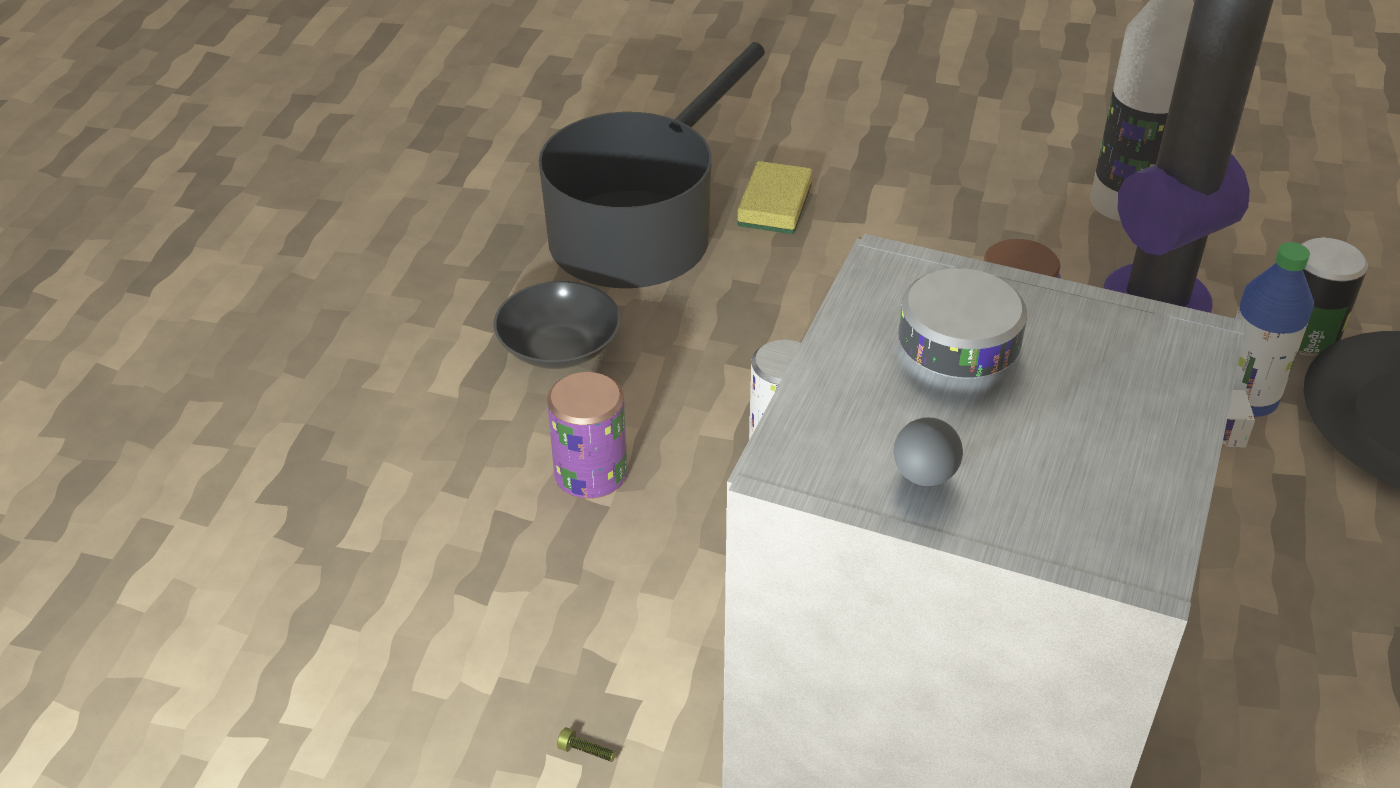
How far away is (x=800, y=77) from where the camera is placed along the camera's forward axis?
2087 mm

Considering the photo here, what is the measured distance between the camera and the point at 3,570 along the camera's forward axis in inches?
56.20

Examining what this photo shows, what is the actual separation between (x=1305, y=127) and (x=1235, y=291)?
0.393m

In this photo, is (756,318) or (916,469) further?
(756,318)

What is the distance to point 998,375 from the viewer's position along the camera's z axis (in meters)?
1.021

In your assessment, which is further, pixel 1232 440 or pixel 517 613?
pixel 1232 440

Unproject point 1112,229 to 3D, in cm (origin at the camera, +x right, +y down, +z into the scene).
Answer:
(50.1, -20.0, 182.5)

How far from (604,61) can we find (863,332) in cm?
117.5

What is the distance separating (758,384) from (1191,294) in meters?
0.533

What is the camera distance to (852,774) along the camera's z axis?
1089 millimetres

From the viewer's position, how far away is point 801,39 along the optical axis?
216.4cm

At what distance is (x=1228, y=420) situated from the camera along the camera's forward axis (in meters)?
1.522

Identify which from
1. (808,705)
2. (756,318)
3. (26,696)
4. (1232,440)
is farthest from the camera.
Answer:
(756,318)

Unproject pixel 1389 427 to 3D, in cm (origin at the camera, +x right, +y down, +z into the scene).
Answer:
(71.8, 3.5, 156.4)

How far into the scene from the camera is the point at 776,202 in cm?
182.4

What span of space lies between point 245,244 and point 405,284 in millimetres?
218

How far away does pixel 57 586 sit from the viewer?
55.63 inches
